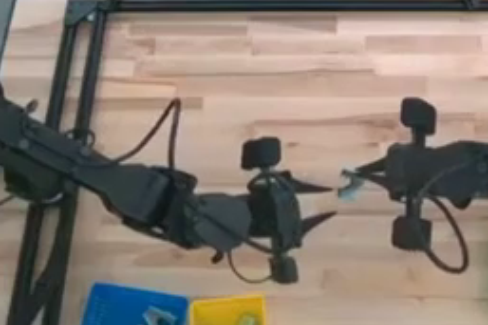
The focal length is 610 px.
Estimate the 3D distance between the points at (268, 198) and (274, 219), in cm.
2.5
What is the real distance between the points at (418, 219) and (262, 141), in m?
0.215
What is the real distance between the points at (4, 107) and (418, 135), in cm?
48.9
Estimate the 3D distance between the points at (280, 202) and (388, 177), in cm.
12.9
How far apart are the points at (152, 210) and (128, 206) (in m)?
0.028
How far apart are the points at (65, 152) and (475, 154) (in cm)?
44.9
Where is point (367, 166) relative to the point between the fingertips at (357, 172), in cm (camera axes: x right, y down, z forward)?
1.1, -1.0, -1.6
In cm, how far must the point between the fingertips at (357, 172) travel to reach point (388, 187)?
6.7
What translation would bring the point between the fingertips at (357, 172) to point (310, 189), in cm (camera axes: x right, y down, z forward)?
-6.4, 1.8, -3.3
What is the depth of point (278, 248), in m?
0.765
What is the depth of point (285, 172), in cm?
77.4
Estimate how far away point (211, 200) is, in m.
0.656
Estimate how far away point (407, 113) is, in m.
0.767
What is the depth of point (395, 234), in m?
0.732
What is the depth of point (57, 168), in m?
0.671
